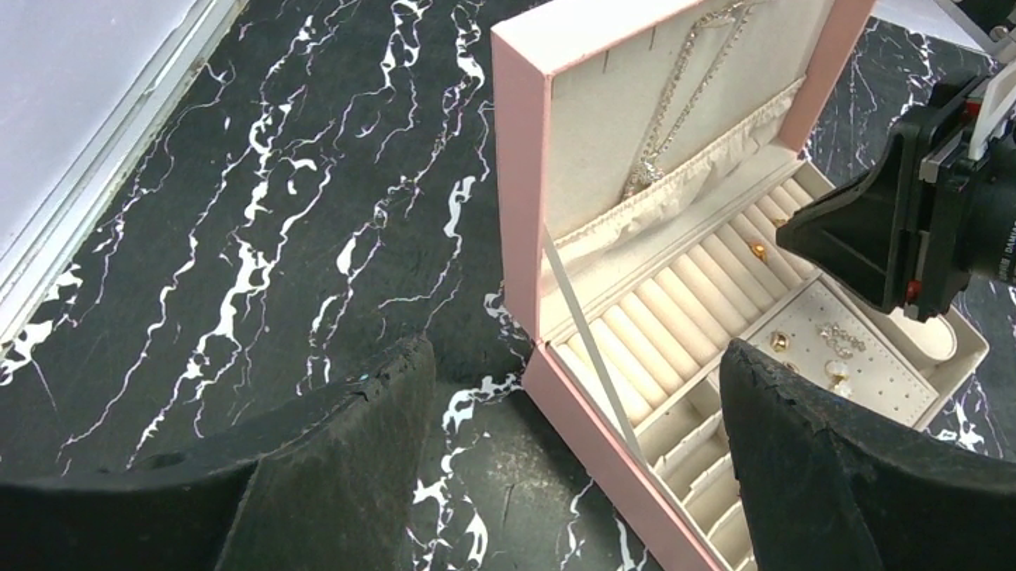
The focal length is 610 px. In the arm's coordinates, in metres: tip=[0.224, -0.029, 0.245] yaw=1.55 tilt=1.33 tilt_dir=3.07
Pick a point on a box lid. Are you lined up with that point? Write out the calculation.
Box lid: at (589, 51)
Where the gripper would land if it went straight down: (498, 477)
Error right in the image ≈ 0.002 m
Error up in the image ≈ 0.093 m
Image right, in the arm's axes = (cos(yaw), sin(yaw)) = (cos(1.55), sin(1.55)) = (0.021, 1.000)
Image up, in the arm's axes = (-sin(yaw), cos(yaw)) = (-1.000, 0.021)
Move = error right × image right + error up × image up = 0.002 × (0.021, 1.000) + 0.093 × (-1.000, 0.021) = (-0.093, 0.004) m
Target = tip + move = (0.224, -0.029) + (-0.093, 0.004) = (0.131, -0.025) m
Length of the move = √((-0.093)² + 0.004²) = 0.093 m
Lined up (within 0.02 m)? 0.093 ≥ 0.02, so no
